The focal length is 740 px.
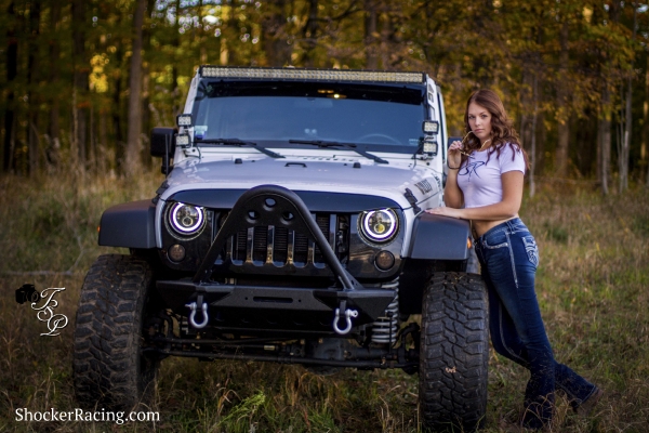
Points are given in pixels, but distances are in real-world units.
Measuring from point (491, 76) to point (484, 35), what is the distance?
0.80 m

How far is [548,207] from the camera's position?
436 inches

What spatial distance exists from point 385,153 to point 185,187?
145cm

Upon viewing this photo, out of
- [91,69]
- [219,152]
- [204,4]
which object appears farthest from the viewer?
[91,69]

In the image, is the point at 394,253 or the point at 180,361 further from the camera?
the point at 180,361

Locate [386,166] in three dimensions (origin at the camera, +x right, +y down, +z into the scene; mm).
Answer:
(355, -287, 4230)

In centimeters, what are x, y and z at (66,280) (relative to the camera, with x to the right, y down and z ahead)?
(-225, 56, 648)

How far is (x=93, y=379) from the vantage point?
3.48 metres

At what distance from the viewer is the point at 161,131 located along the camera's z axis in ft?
15.0

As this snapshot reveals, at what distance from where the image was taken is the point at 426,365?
3350 millimetres

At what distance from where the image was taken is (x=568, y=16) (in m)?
11.4

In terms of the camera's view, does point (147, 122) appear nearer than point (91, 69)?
No

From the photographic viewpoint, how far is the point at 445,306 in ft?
11.2

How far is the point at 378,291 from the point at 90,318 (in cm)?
136

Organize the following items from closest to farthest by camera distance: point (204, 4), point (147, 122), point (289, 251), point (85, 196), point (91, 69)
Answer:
point (289, 251), point (85, 196), point (204, 4), point (91, 69), point (147, 122)

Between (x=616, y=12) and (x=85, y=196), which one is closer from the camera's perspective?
(x=85, y=196)

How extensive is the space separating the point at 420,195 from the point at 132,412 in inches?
69.0

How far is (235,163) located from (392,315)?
1.17m

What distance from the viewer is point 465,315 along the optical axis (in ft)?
11.1

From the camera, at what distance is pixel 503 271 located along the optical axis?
3674mm

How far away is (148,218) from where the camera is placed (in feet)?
11.4

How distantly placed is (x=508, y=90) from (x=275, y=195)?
33.7ft

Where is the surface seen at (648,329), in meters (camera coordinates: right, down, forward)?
(2.29, 0.80, 5.25)
